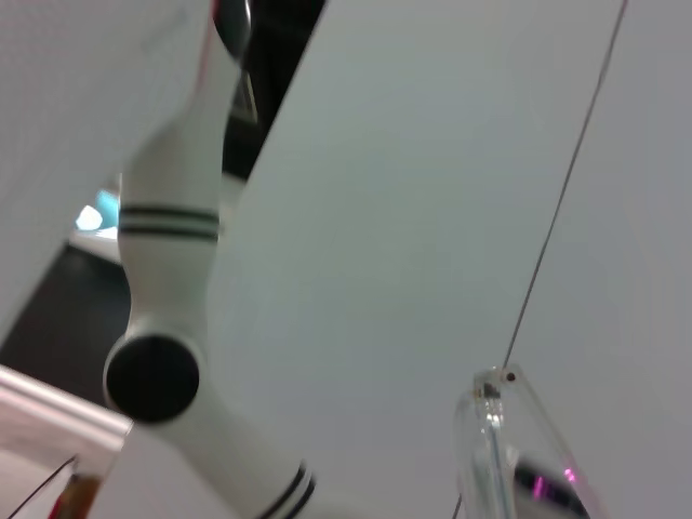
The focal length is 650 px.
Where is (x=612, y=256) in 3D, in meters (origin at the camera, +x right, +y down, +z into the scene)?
(0.316, -0.006, 0.804)

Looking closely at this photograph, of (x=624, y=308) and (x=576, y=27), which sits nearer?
(x=624, y=308)

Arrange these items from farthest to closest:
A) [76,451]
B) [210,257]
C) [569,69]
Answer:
[76,451], [569,69], [210,257]

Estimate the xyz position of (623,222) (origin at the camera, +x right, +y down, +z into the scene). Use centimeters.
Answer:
(33.5, -4.9, 81.8)

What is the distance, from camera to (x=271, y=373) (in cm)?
78.3

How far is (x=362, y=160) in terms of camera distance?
0.869m

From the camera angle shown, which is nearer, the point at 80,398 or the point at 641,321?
the point at 641,321

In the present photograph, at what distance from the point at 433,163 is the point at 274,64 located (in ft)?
12.584

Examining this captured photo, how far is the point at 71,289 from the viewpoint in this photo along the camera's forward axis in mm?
5640

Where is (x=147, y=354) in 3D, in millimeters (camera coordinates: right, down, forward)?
(-131, 59, 420)

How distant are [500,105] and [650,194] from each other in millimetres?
223

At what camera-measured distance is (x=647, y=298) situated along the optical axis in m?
0.785

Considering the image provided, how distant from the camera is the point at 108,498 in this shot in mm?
745

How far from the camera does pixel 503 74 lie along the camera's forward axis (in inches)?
35.62

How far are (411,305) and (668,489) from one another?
0.344 meters

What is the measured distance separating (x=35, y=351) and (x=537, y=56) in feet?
18.012

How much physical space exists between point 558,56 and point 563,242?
27.5cm

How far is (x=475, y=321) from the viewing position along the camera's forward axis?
2.587 ft

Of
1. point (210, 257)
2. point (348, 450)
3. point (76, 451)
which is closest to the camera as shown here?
point (210, 257)

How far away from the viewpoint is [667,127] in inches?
33.51

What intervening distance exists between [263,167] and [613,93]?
476 millimetres

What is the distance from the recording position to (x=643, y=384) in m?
0.753

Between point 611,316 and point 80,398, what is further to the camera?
point 80,398
